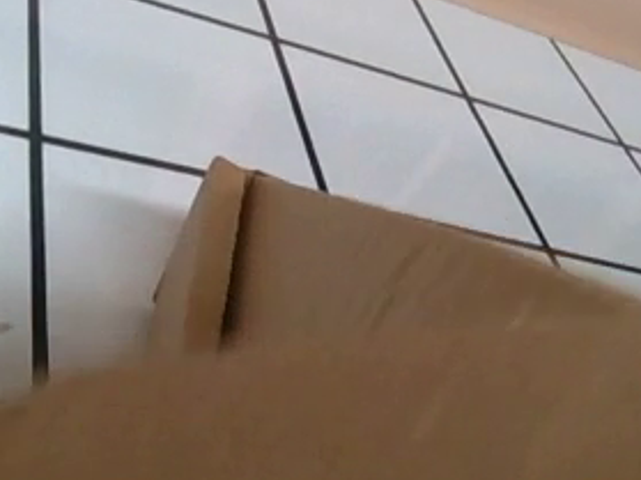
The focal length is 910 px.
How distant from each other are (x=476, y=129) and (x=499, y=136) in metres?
0.014

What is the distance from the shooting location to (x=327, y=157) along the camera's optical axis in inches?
13.17

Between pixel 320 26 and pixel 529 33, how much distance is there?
0.556ft

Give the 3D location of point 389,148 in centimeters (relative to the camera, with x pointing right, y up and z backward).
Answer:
(2.7, 3.5, -36.0)

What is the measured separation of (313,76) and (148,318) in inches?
6.64

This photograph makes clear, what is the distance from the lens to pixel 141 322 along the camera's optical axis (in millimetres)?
234

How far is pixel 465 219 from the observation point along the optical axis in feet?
1.137

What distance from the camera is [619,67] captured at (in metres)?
0.559

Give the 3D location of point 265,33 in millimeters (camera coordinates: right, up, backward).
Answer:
(-23, 85, -382)

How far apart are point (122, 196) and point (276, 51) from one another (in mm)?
132

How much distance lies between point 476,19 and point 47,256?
337 mm

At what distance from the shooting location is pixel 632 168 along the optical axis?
0.458 m

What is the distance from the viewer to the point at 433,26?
471mm

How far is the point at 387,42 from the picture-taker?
1.418 ft

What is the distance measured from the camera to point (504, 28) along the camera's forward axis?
20.31 inches

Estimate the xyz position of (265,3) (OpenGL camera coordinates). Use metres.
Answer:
(-0.024, 0.103, -0.404)

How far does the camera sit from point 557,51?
53.1cm

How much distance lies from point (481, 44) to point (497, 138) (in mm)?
91
